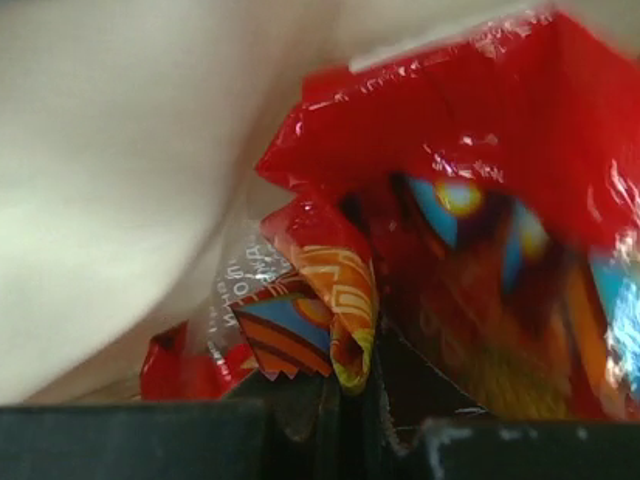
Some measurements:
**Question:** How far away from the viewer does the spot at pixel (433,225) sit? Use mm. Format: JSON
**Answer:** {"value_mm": 127}

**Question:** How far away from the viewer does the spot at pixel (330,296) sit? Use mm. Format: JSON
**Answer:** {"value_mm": 100}

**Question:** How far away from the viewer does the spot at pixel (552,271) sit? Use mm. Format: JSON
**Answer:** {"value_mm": 111}

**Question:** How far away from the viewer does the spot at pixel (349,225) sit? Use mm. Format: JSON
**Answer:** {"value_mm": 113}

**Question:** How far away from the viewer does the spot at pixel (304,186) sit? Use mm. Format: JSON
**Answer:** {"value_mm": 120}

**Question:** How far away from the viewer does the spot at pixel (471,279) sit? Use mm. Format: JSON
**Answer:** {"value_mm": 120}

